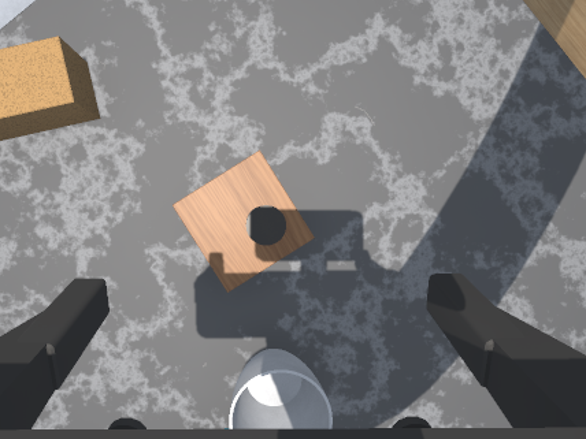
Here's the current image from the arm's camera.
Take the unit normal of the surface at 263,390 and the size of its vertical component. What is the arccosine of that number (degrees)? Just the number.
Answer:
0
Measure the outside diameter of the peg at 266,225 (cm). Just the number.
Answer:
2.8
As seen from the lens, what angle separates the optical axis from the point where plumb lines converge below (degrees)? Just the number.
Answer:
6
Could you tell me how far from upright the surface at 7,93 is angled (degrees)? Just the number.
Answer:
90
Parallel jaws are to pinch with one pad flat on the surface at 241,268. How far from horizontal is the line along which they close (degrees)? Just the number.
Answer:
90
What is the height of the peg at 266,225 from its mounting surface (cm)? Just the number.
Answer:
4.7
